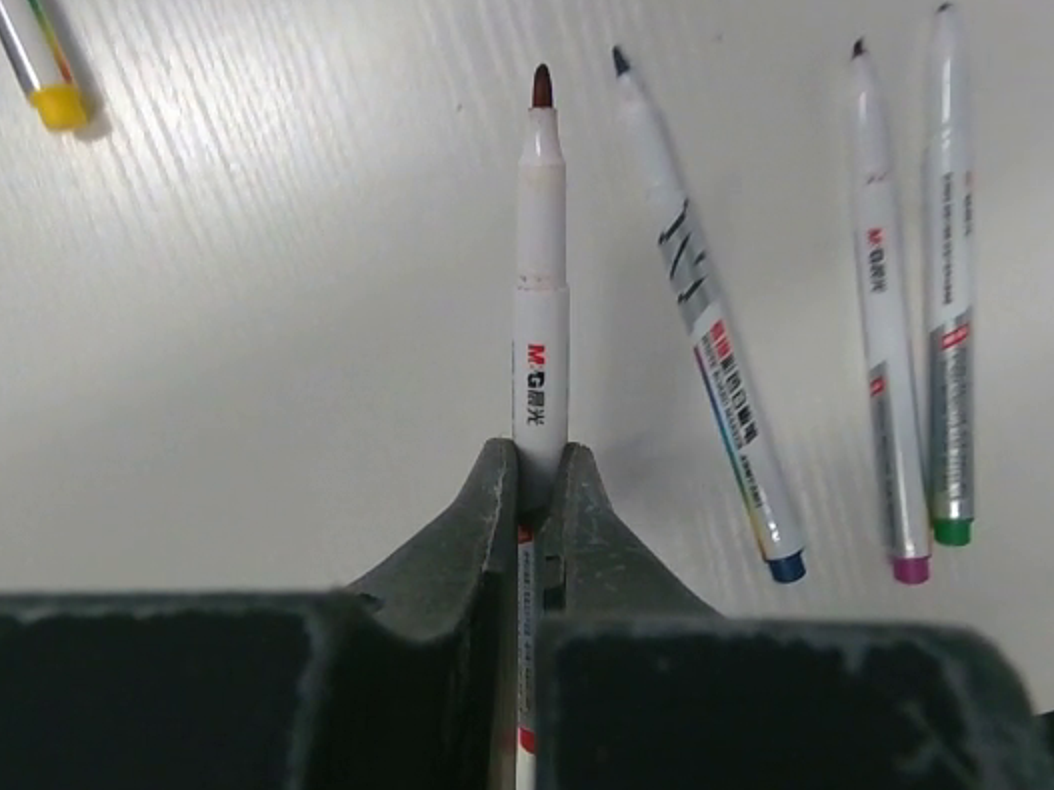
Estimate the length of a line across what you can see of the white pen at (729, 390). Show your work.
True size ≈ 13.5 cm
Edge pixels: (616, 48), (793, 581)
Size in pixels = √((793 − 616)² + (581 − 48)²) = 562 px
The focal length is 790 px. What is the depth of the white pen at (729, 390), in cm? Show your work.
Distance from the camera = focal length × true size / size in pixels = 790 × 13.5 / 562 = 19.0 cm
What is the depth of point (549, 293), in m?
0.131
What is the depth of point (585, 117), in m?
0.184
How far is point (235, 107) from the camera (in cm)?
18.2
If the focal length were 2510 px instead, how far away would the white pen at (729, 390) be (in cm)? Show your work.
Distance from the camera = focal length × true size / size in pixels = 2510 × 13.5 / 562 = 60.3 cm
